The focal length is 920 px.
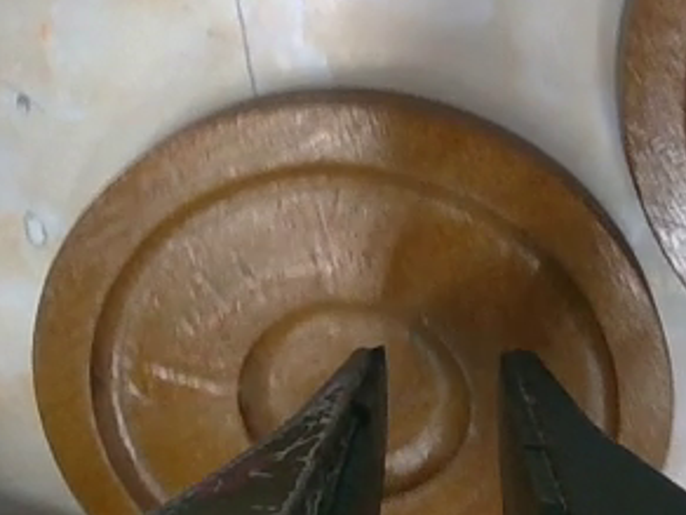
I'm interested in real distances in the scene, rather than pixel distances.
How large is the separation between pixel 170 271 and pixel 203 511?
0.079 metres

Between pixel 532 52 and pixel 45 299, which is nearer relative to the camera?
pixel 532 52

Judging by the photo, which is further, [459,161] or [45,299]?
[45,299]

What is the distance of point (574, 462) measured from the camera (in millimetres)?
91

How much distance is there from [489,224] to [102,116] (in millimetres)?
66

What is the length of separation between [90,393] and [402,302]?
0.058 metres

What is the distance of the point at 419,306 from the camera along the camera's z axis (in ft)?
0.503

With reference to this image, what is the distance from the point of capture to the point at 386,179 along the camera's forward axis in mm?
143

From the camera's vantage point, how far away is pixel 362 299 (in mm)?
155

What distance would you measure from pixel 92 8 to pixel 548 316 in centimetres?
8.7

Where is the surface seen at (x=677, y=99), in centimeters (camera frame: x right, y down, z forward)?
(4.9, -2.3, 12.9)

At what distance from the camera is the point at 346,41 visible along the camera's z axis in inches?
5.62

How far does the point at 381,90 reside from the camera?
14.4 centimetres

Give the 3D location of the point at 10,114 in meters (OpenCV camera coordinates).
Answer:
(-0.054, -0.024, 0.158)

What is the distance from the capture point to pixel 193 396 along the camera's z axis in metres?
0.168

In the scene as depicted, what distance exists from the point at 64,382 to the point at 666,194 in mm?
106

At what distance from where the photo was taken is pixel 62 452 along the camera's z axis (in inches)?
6.80

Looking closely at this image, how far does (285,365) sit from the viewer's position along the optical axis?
0.165 meters

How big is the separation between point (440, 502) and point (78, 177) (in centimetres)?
8.5

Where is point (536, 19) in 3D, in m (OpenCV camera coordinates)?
(0.029, -0.036, 0.136)
